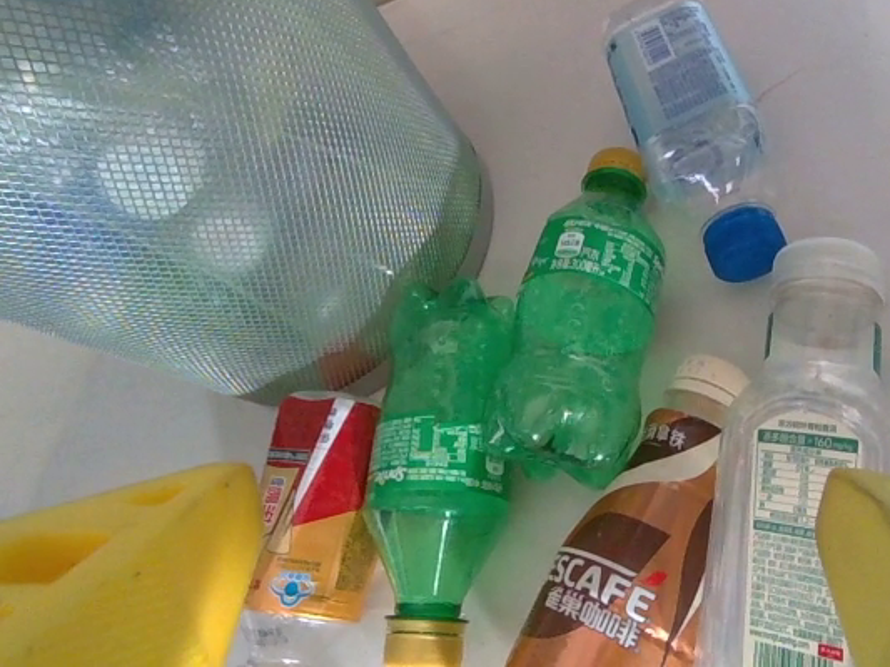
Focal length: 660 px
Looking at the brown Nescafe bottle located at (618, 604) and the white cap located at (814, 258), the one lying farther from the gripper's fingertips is the white cap.
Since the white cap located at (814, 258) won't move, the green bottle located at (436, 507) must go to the right in the image to meet it.
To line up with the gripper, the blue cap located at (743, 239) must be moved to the left in this image.
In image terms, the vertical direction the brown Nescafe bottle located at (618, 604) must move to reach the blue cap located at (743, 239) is up.
